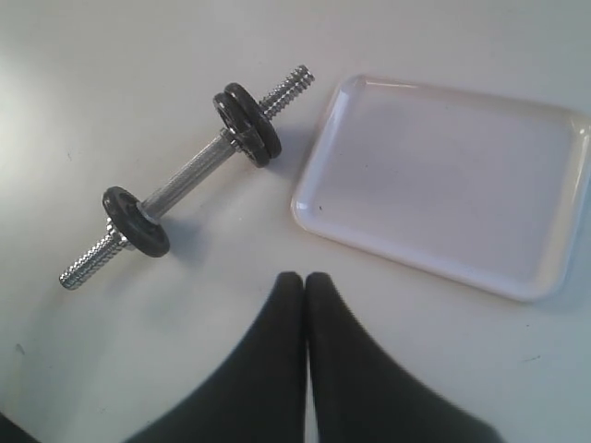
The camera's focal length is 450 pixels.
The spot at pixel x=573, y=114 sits 0.477m from the camera.
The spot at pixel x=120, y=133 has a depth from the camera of 0.646m.
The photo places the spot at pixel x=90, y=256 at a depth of 0.515m.
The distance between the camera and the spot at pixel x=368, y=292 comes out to 0.467m.
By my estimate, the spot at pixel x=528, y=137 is 0.481m from the camera.
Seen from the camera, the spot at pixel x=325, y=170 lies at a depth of 0.533m.
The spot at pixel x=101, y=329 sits 0.536m from the camera.
